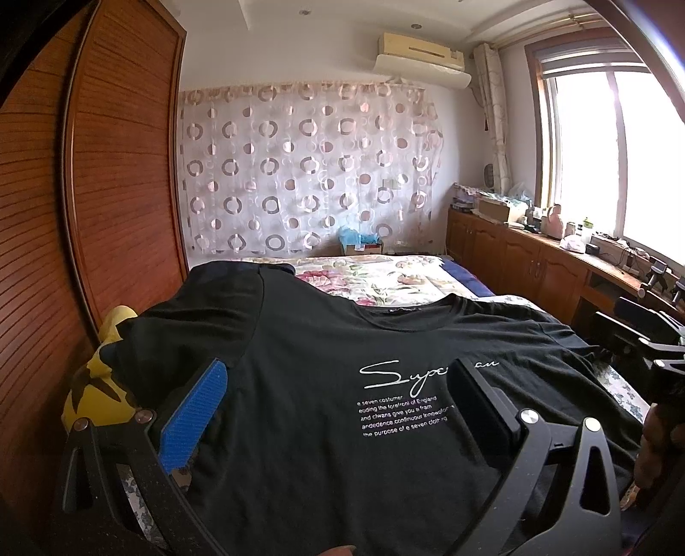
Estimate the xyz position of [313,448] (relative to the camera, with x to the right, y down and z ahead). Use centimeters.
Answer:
(-2.0, 13.8, 20.2)

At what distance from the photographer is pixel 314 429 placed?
21.9cm

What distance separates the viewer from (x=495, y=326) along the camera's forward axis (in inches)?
15.48

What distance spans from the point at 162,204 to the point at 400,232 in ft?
6.10

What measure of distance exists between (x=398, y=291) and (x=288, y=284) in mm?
827

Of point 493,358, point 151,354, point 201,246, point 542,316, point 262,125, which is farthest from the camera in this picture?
point 201,246

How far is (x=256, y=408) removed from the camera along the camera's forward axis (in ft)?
0.72

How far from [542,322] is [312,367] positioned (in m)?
0.43

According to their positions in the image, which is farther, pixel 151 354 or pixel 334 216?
pixel 334 216

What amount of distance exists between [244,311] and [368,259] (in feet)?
4.29

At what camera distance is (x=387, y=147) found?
6.400ft

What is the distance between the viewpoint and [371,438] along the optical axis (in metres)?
0.21

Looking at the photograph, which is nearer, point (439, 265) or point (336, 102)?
point (439, 265)

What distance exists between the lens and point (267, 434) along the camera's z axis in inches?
8.12

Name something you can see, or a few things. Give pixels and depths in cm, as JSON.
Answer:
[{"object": "floral bedspread", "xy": [386, 274], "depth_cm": 132.6}, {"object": "black T-shirt", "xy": [325, 385], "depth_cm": 27.1}]

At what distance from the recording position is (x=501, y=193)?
1.85 meters

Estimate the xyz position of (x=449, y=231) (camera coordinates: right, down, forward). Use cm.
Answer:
(104.1, -53.5, 226.1)

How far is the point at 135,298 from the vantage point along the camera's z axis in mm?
732
